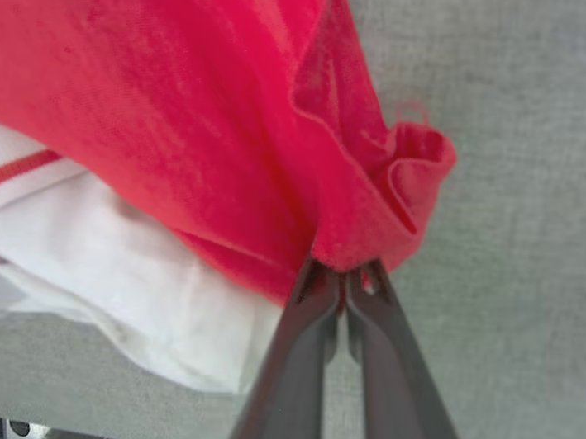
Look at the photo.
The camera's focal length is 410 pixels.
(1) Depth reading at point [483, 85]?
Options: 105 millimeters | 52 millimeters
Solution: 105 millimeters
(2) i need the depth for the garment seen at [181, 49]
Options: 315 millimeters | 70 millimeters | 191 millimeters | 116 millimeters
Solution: 116 millimeters
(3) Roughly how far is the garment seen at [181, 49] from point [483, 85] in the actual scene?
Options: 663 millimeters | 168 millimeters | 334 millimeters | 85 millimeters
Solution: 85 millimeters
